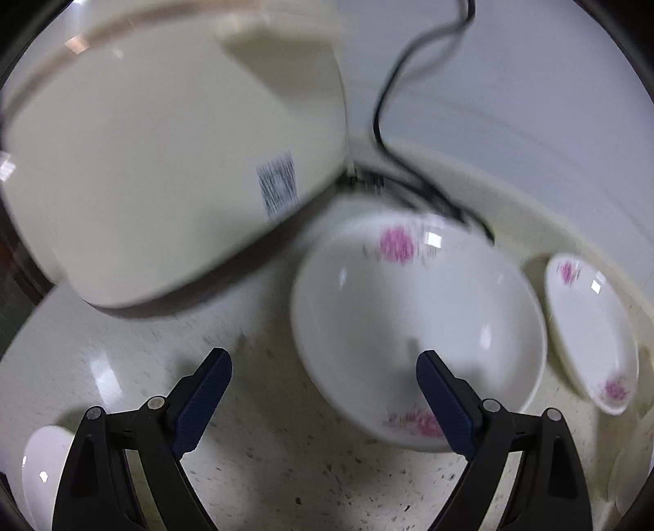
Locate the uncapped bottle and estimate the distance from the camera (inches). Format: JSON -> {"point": null, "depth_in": null}
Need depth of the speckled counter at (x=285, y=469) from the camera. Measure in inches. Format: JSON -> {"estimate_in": 3.5}
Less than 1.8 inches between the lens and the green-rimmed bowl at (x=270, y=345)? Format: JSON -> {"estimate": null}
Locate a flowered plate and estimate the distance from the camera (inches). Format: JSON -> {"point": [417, 326], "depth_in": 5.5}
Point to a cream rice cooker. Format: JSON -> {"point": [163, 155]}
